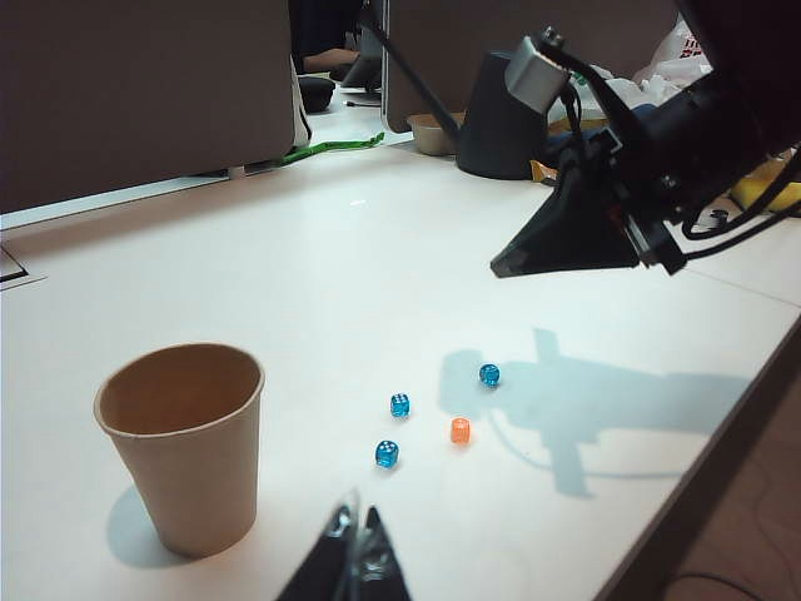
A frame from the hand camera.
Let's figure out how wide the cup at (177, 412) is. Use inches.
2.5 inches.

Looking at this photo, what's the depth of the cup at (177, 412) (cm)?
31.1 centimeters.

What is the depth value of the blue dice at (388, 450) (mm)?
357 millimeters.

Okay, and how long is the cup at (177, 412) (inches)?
4.2 inches.

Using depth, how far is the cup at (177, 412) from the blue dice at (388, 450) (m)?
0.127 meters.

